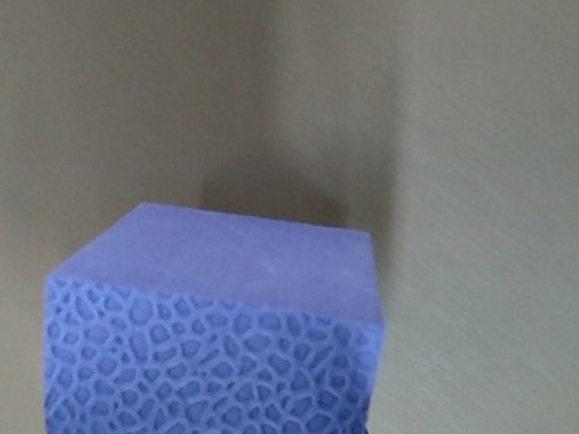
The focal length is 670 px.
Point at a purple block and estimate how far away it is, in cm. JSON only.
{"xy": [213, 342], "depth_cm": 11.3}
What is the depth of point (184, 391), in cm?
11.5
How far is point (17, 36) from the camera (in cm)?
18.0
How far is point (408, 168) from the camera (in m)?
0.181
